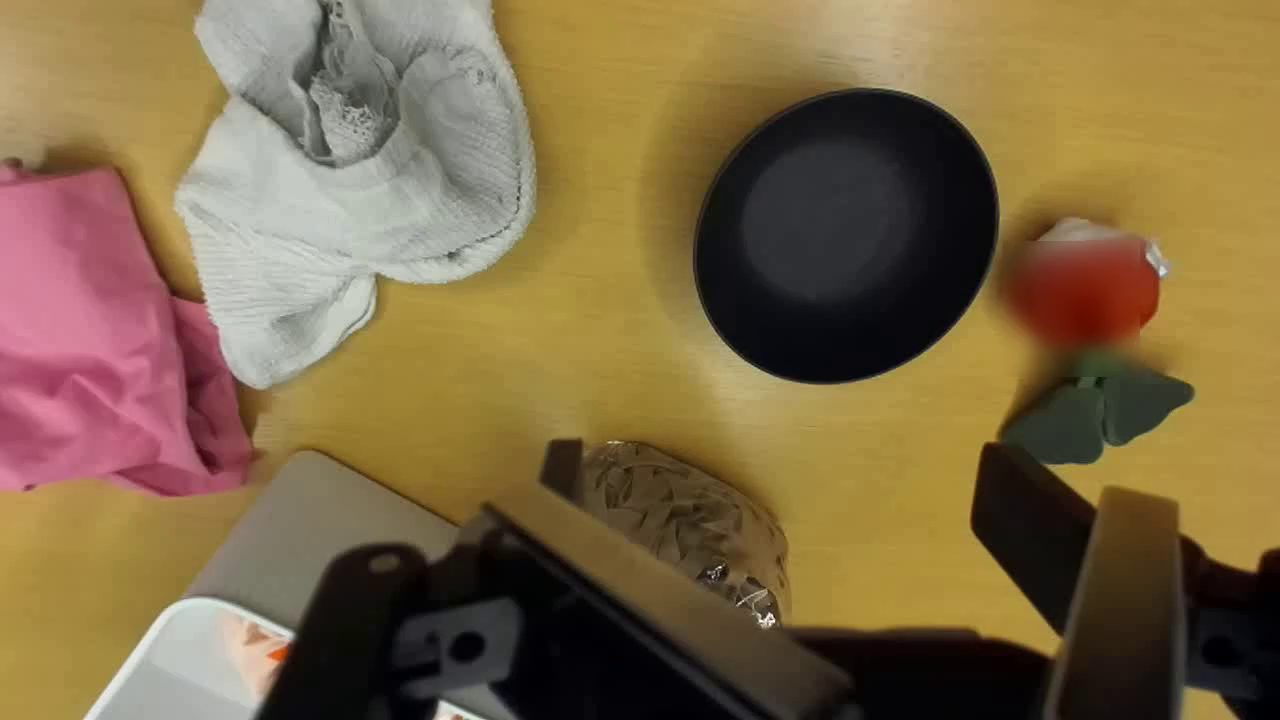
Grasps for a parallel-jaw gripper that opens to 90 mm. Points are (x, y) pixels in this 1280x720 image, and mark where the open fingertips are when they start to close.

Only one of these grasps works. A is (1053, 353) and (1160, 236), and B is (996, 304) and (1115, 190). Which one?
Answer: A

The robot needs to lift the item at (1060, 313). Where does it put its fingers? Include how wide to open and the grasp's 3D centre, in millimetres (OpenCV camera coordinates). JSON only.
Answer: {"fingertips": [[1048, 350], [1138, 224]], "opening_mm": 89, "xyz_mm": [278, -46, 455]}

